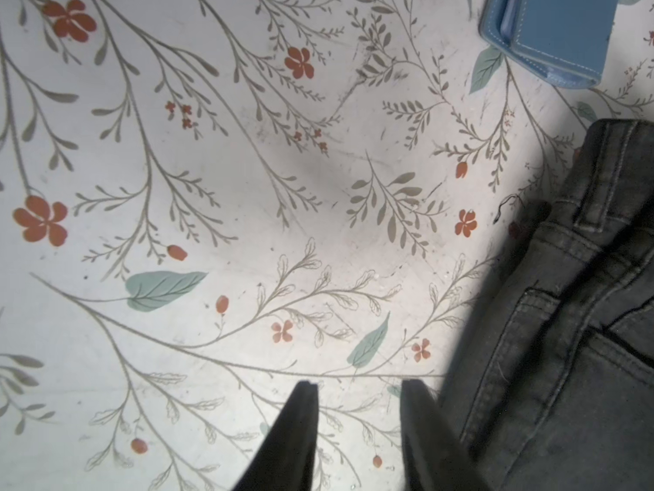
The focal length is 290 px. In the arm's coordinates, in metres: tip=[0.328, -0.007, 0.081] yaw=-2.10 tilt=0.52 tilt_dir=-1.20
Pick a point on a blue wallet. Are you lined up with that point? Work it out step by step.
Blue wallet: at (548, 15)
Spot straight below the gripper: (313, 320)
Error right in the image ≈ 0.133 m
Error up in the image ≈ 0.158 m
Image right, in the arm's axes = (cos(yaw), sin(yaw)) = (cos(-2.10), sin(-2.10)) = (-0.505, -0.863)
Image up, in the arm's axes = (-sin(yaw), cos(yaw)) = (0.863, -0.505)
Move = error right × image right + error up × image up = 0.133 × (-0.505, -0.863) + 0.158 × (0.863, -0.505) = (0.069, -0.195) m
Goal = tip + move = (0.328, -0.007) + (0.069, -0.195) = (0.397, -0.202) m
Distance to move = √(0.069² + (-0.195)²) = 0.207 m
Lined up (within 0.02 m)? 0.207 ≥ 0.02, so no
